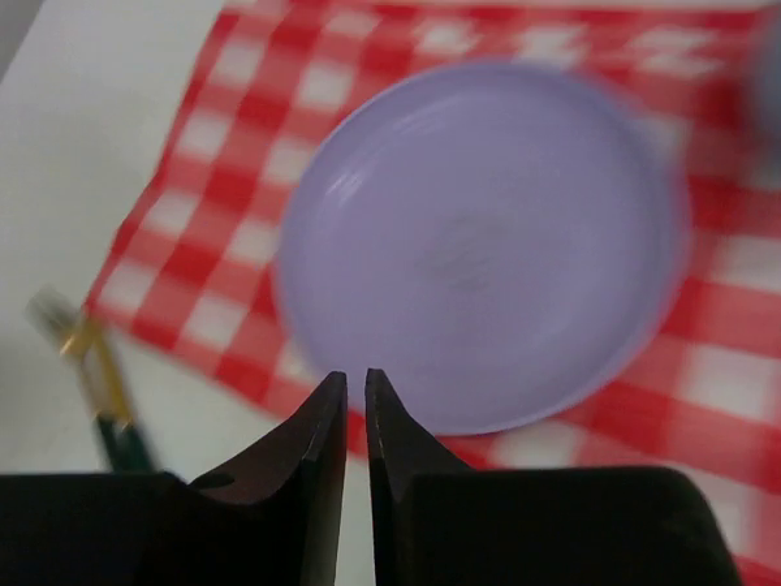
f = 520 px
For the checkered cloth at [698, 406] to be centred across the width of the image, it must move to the left.
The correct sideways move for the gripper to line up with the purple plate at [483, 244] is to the right.
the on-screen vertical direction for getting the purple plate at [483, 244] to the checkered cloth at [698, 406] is down
